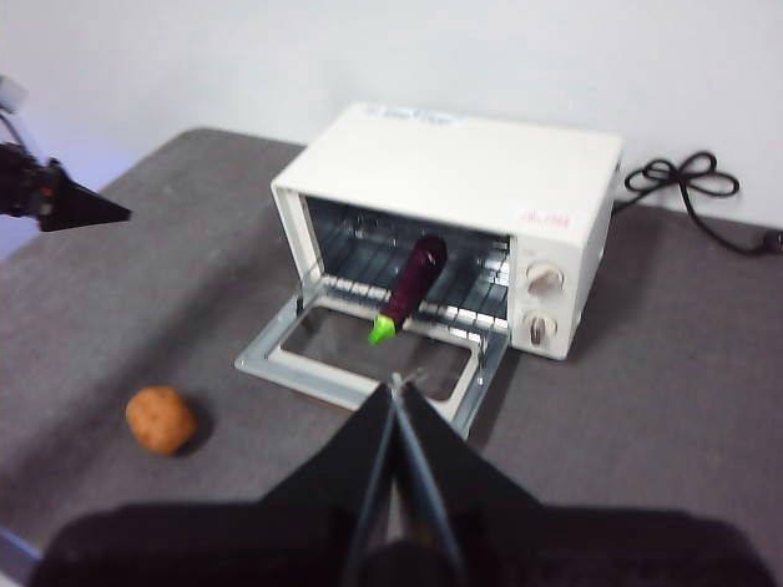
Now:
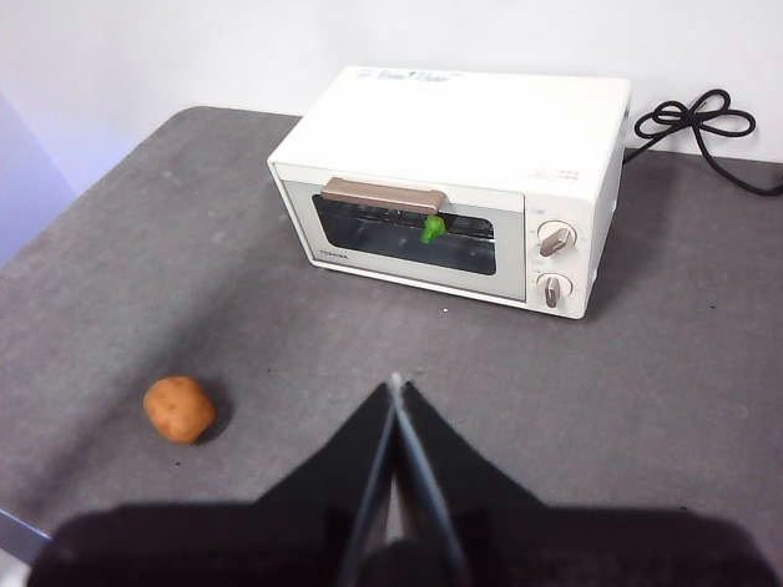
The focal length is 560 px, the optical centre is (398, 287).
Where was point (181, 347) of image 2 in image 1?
[167, 359]
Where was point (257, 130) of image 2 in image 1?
[259, 155]
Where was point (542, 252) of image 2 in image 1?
[530, 291]
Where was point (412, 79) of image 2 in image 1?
[415, 119]
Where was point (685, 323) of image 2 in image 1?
[663, 370]
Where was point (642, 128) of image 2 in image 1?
[632, 183]
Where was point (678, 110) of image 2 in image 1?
[667, 168]
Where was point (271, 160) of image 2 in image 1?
[274, 184]
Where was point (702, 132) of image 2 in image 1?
[689, 191]
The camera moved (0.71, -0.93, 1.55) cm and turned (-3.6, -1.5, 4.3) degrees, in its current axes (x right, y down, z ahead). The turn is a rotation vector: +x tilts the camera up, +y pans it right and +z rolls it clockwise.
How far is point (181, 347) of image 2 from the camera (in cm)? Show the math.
Match in image 1: (167, 359)
Lens distortion: small
Corrected for the turn = (167, 359) rotated by (3.6, 1.5, -4.3) degrees = (190, 339)
Shift in x = 190 - 181 = 9 px, too small to triangulate
Estimated depth: about 74.0 cm
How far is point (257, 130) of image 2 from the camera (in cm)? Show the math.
Match in image 1: (259, 155)
Lens distortion: small
Corrected for the turn = (259, 155) rotated by (3.6, 1.5, -4.3) degrees = (261, 129)
Shift in x = 261 - 257 = 4 px, too small to triangulate
Estimated depth: about 107.4 cm
